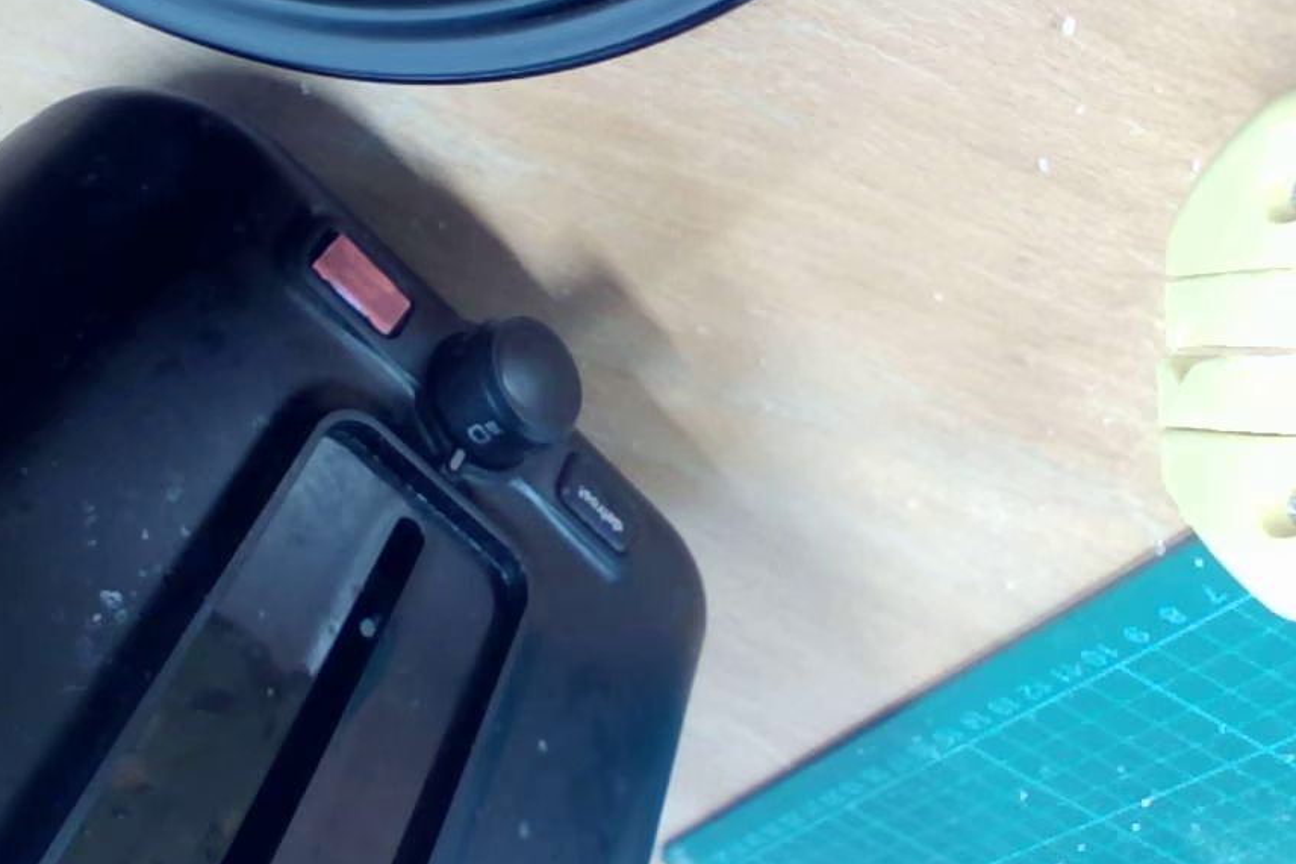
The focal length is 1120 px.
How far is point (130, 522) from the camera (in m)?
0.224
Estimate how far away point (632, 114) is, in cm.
29.6
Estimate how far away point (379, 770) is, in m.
0.243
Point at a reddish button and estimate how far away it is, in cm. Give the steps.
Pixel: (361, 285)
Opposite edges: (323, 247), (403, 321)
Size in the image = sqrt((403 - 323)^2 + (321 - 247)^2) = 109 px
Physical size: about 2.7 cm
Depth = focal length * physical size / size in the image = 1120 * 2.7 / 109 = 27.7 cm
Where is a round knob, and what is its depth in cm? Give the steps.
Pixel: (500, 392)
Opposite edges: (465, 330), (532, 452)
Size in the image = sqrt((532 - 465)^2 + (452 - 330)^2) = 139 px
Physical size: about 3.6 cm
Depth = focal length * physical size / size in the image = 1120 * 3.6 / 139 = 29.0 cm
